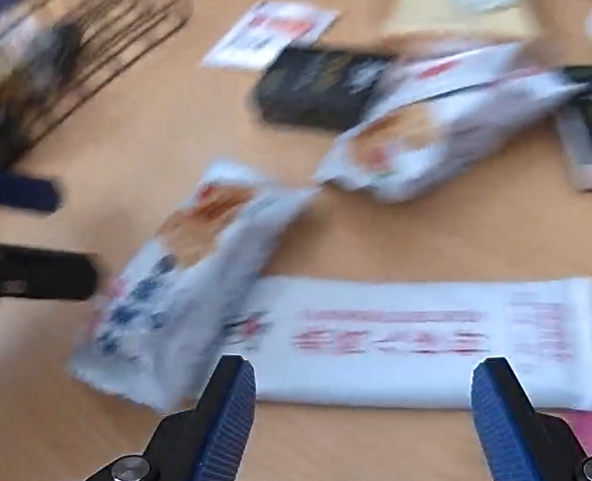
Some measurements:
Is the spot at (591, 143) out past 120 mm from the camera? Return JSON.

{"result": true}

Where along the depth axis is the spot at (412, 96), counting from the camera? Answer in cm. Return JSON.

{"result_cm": 20.6}

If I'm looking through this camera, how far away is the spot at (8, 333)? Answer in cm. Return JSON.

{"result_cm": 23.3}

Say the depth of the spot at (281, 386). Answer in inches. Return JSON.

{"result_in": 7.0}

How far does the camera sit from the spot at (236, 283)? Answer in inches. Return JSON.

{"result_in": 7.7}

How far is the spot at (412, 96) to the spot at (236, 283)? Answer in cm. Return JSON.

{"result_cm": 10.3}

